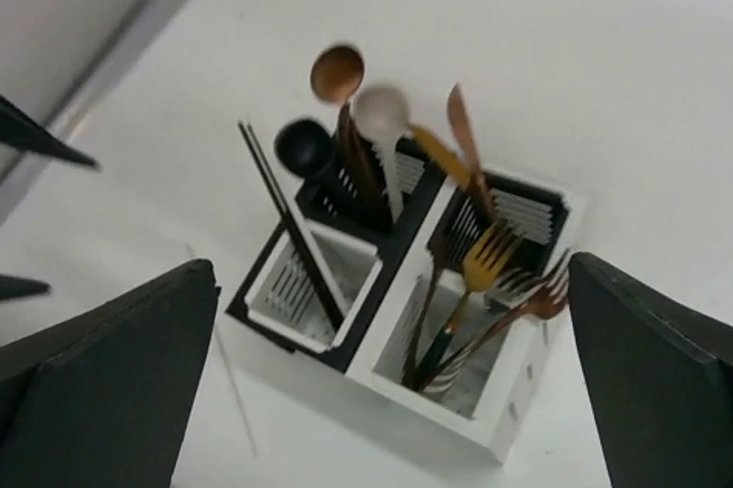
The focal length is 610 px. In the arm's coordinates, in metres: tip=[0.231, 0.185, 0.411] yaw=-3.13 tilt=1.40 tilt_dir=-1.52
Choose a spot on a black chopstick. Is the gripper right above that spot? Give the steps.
Black chopstick: at (324, 295)
Where the gripper would land: (487, 432)
Offset right in the image ≈ -0.125 m
Offset up in the image ≈ 0.112 m
Image right, in the arm's axes = (cos(yaw), sin(yaw)) = (cos(-3.13), sin(-3.13)) = (-1.000, -0.012)
Image up, in the arm's axes = (-sin(yaw), cos(yaw)) = (0.012, -1.000)
Move = offset right × image right + offset up × image up = -0.125 × (-1.000, -0.012) + 0.112 × (0.012, -1.000) = (0.126, -0.111) m
New position = tip + move = (0.231, 0.185) + (0.126, -0.111) = (0.357, 0.074) m
Distance to move = √(0.126² + (-0.111)²) = 0.168 m
Lined up (within 0.02 m)? 0.168 ≥ 0.02, so no
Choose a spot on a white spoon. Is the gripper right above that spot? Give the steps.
White spoon: at (380, 113)
Where the gripper would land: (487, 432)
Offset right in the image ≈ -0.065 m
Offset up in the image ≈ 0.231 m
Image right, in the arm's axes = (cos(yaw), sin(yaw)) = (cos(-3.13), sin(-3.13)) = (-1.000, -0.012)
Image up, in the arm's axes = (-sin(yaw), cos(yaw)) = (0.012, -1.000)
Move = offset right × image right + offset up × image up = -0.065 × (-1.000, -0.012) + 0.231 × (0.012, -1.000) = (0.068, -0.230) m
New position = tip + move = (0.231, 0.185) + (0.068, -0.230) = (0.299, -0.045) m
Distance to move = √(0.068² + (-0.230)²) = 0.240 m
Lined up (within 0.02 m)? 0.240 ≥ 0.02, so no
